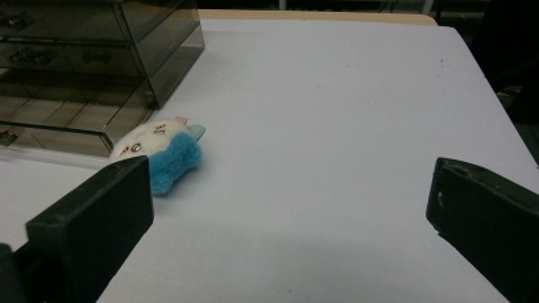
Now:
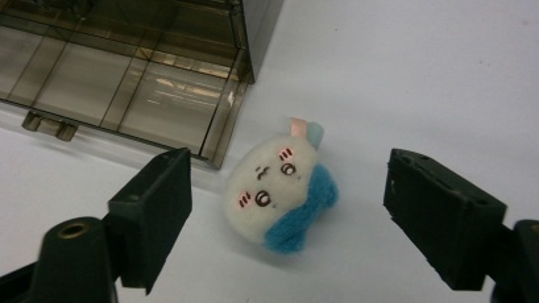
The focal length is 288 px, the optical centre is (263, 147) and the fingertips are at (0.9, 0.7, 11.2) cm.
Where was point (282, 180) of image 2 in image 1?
[152, 137]
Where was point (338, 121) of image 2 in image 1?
[217, 124]
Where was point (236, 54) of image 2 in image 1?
[141, 82]
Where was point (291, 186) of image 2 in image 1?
[158, 139]
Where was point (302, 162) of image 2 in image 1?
[171, 128]
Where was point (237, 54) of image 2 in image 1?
[142, 82]
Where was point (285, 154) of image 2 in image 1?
[160, 126]
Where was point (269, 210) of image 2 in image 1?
[139, 153]
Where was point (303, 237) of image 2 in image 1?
[174, 187]
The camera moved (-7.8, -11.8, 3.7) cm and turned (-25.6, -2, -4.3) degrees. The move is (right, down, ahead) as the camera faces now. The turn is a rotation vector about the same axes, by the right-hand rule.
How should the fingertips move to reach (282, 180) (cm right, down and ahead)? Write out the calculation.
In image 1: (152, 137)
Lens distortion: small
Without the rotation = (152, 137) rotated by (25.6, 2, 4.3) degrees = (156, -12)
Shift in y = -12 - 180 = -192 px
Pixels from centre = -12 - 147 = -159 px
Depth = (focal length × move down - pixels from centre × move ahead) / shift = (288 × (-11.8) - (-159) × 3.7) / (-192) = (-3398.4 - (-588.3)) / (-192) = -2810.1 / (-192) = 14.6 cm
Right of the camera = (x - centre x) × depth / focal length = (282 - 263) × 14.6 / 288 = 1.0 cm
Down from the camera = (y - centre y) × depth / focal length = (180 - 147) × 14.6 / 288 = 1.7 cm
From the fingertips = (right, down, depth) - fingertips = (1.0, 1.7, 14.6) - (0.9, 0.7, 11.2) = (0.1, 1.0, 3.4) cm
Between the fingers? no
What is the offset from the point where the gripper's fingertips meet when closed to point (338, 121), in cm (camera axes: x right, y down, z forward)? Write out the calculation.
In image 1: (217, 124)
Lens distortion: small
Without the rotation = (217, 124) rotated by (25.6, 2, 4.3) degrees = (229, -24)
Shift in y = -24 - 121 = -145 px
Pixels from centre = -24 - 147 = -171 px
Depth = (focal length × move down - pixels from centre × move ahead) / shift = (288 × (-11.8) - (-171) × 3.7) / (-145) = (-3398.4 - (-632.7)) / (-145) = -2765.7 / (-145) = 19.1 cm
Right of the camera = (x - centre x) × depth / focal length = (338 - 263) × 19.1 / 288 = 5.0 cm
Down from the camera = (y - centre y) × depth / focal length = (121 - 147) × 19.1 / 288 = -1.7 cm
From the fingertips = (right, down, depth) - fingertips = (5.0, -1.7, 19.1) - (0.9, 0.7, 11.2) = (4.1, -2.4, 7.9) cm
Between the fingers? no
